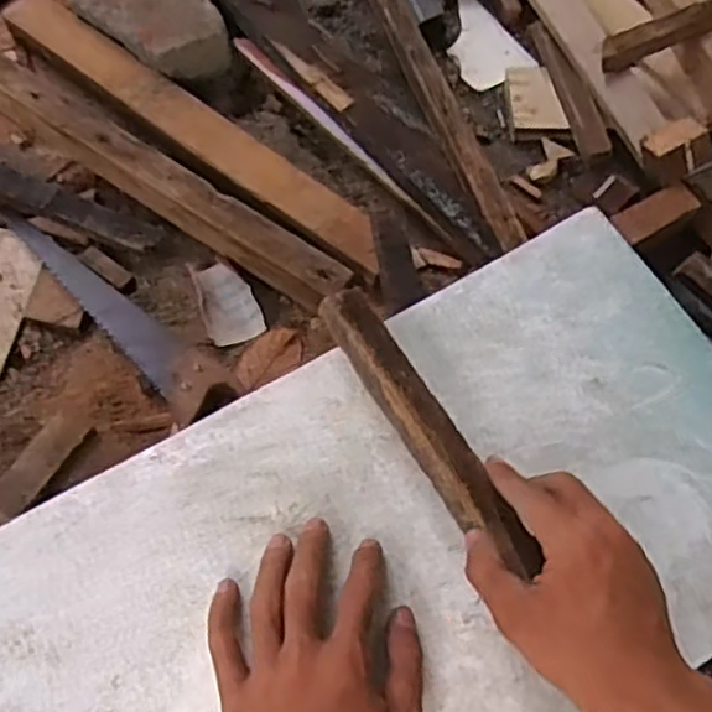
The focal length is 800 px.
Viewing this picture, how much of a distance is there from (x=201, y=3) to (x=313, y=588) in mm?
753

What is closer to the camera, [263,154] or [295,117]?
[263,154]

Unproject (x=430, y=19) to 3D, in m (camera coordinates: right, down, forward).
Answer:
(0.092, -0.415, 1.004)

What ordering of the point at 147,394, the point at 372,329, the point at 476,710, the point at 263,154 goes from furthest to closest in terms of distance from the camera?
the point at 263,154, the point at 147,394, the point at 372,329, the point at 476,710

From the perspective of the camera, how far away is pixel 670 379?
1.729 feet

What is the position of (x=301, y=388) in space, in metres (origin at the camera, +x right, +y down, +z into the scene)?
(-0.036, 0.021, 0.524)

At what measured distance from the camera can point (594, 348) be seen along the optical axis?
1.769 ft

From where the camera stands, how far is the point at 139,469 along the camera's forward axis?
1.623 ft

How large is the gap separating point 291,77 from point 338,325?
1.750ft

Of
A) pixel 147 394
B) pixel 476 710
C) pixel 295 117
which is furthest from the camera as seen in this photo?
pixel 295 117

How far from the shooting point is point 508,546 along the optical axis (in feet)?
1.437

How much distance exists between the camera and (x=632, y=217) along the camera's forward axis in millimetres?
856

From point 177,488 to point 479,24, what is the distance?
79.1cm

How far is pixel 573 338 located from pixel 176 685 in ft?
1.089

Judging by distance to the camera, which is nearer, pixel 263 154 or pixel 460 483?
pixel 460 483

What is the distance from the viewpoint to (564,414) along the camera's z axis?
1.719 feet

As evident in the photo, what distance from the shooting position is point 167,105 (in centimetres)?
92.1

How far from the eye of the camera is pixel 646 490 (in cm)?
49.7

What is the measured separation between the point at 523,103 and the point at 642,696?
2.515 feet

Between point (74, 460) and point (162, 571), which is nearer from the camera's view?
point (162, 571)

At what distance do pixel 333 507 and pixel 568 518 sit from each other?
0.493 ft

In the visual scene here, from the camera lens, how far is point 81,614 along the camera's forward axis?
1.507 ft

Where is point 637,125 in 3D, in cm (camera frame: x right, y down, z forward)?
(31.6, -25.8, 90.7)
